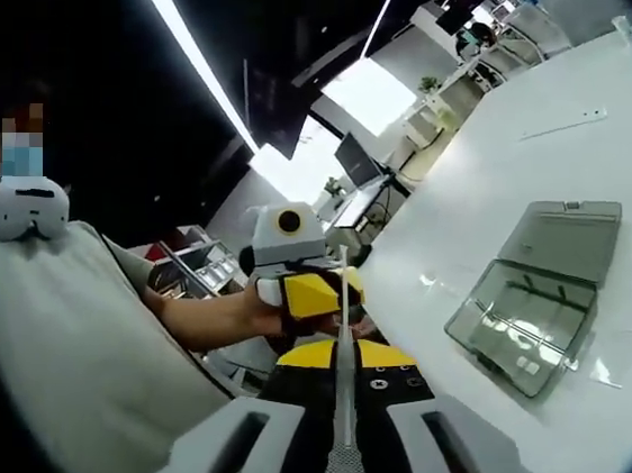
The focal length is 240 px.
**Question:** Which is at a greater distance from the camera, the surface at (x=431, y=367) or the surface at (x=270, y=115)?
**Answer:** Given the surface at (x=431, y=367) and the surface at (x=270, y=115), the farther one from the lens is the surface at (x=270, y=115).

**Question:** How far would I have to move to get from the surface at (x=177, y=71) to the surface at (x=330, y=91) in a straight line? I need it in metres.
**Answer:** The straight-line distance between the surface at (x=177, y=71) and the surface at (x=330, y=91) is 3.42 meters.

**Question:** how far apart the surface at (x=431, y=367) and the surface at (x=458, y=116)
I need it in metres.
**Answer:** The vector from the surface at (x=431, y=367) to the surface at (x=458, y=116) has a length of 4.09 meters.

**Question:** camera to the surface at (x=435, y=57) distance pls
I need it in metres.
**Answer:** The surface at (x=435, y=57) has a depth from the camera of 3.94 meters.

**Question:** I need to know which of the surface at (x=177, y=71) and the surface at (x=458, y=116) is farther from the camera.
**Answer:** Of the surface at (x=177, y=71) and the surface at (x=458, y=116), the more remote from the camera is the surface at (x=458, y=116).

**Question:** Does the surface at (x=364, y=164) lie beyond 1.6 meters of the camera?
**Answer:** Nope.

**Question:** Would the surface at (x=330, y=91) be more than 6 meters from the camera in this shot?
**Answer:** Nope.

